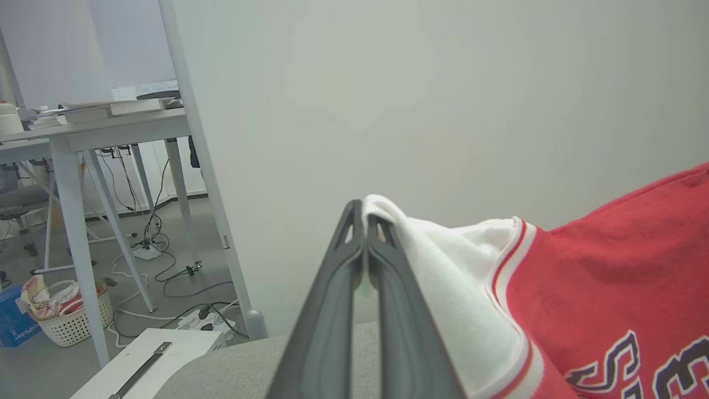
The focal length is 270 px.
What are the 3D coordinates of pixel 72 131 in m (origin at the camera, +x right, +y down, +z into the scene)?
(-0.724, -0.152, 0.663)

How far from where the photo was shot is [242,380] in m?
0.369

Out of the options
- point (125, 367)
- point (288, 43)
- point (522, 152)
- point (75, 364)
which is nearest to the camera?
point (288, 43)

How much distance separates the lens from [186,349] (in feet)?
2.276

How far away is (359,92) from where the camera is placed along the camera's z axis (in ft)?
1.763

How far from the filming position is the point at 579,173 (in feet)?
1.895

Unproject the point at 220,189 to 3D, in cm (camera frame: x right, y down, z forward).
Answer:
(-29.6, -0.2, 59.7)

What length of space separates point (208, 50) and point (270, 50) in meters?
0.121

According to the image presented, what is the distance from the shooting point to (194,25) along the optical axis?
1.657ft

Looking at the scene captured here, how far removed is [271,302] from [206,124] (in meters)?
0.450

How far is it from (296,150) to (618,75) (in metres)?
0.678

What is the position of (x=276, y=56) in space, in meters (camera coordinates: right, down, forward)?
(-0.150, -0.260, 0.521)

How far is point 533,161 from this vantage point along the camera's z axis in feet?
1.873

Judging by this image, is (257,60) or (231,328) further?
(231,328)

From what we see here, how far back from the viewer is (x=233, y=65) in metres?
0.527

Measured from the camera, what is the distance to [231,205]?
23.91 inches

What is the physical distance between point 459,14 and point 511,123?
9.29 inches

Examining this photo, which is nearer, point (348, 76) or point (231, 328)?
point (348, 76)

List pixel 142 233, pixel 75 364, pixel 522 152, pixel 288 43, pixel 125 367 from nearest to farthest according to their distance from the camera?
pixel 288 43, pixel 522 152, pixel 125 367, pixel 75 364, pixel 142 233

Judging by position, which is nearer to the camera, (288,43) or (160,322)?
(288,43)

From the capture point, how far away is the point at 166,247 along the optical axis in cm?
180.2

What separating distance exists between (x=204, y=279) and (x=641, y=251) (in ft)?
5.164

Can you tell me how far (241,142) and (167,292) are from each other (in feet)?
3.730
